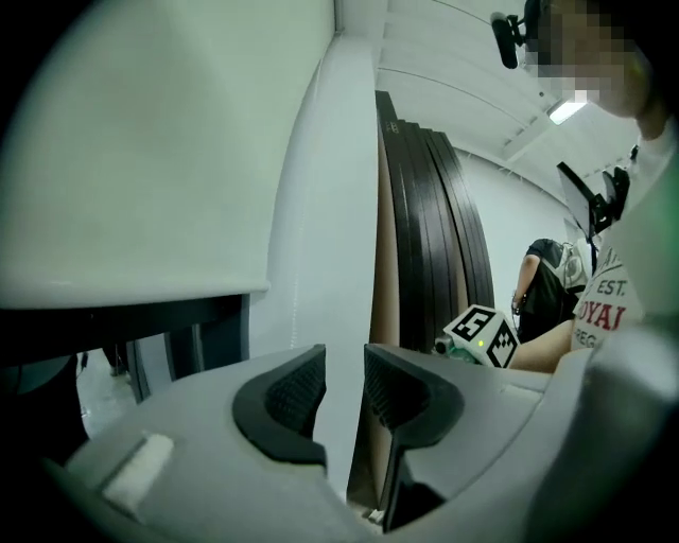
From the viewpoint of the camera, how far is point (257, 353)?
279mm

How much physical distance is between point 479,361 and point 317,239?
30.1cm

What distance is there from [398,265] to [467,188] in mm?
474

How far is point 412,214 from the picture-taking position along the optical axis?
35.2cm

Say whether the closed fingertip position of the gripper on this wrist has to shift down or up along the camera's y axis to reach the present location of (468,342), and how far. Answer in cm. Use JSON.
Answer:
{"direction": "down", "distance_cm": 3.5}

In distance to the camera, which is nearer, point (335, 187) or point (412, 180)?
point (335, 187)

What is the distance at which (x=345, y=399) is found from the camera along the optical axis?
0.273 m

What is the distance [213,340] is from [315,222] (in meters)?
0.317

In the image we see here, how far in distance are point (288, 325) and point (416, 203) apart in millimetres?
398

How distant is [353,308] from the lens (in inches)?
11.24

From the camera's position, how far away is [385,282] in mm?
345

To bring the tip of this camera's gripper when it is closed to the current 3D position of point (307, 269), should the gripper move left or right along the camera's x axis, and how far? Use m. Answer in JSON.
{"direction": "left", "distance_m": 0.071}

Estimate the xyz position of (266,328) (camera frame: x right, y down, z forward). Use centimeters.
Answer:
(-14.4, 11.4, 28.4)

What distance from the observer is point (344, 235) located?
0.295 m

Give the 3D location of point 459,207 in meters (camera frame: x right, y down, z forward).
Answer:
(0.414, -0.218, 0.464)

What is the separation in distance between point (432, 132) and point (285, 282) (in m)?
0.811

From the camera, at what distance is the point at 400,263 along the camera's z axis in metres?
0.345

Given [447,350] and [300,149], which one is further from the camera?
[300,149]

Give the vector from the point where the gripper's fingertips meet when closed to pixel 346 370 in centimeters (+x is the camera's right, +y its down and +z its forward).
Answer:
(0.2, 14.2, 16.8)

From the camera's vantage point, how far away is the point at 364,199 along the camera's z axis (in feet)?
0.983

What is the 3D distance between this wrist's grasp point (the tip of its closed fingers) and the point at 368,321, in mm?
183

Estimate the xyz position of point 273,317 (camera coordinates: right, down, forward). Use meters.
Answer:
(-0.130, 0.092, 0.285)

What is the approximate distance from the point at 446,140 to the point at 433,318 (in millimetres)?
720

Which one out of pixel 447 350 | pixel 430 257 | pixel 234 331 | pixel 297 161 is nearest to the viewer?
pixel 447 350

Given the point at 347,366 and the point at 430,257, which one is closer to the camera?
the point at 347,366

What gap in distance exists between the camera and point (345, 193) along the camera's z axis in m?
0.301

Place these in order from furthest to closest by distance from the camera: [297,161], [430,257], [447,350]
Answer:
[430,257]
[297,161]
[447,350]
